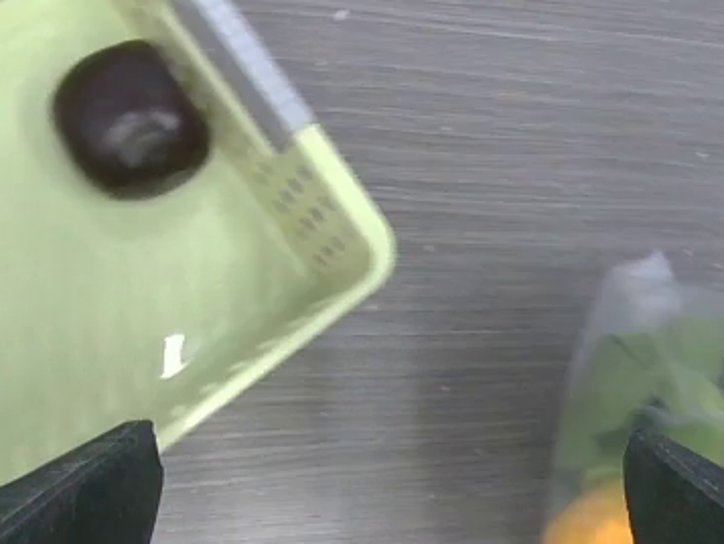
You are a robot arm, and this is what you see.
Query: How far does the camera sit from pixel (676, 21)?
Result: Looks like 46 cm.
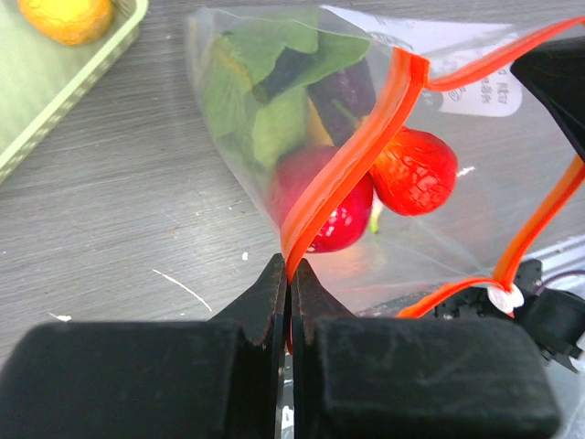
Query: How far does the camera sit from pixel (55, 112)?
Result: Looks like 25 cm.
